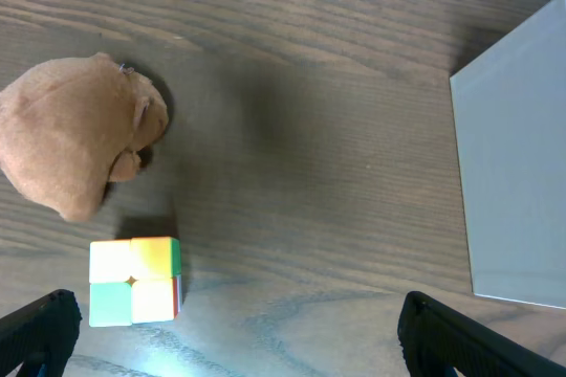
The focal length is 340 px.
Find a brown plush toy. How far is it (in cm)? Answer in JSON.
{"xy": [67, 125], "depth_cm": 18.6}
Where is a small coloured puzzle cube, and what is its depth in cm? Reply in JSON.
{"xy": [134, 265], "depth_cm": 20.3}
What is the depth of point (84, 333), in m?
0.24
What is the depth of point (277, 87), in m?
0.29
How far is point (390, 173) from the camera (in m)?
0.28
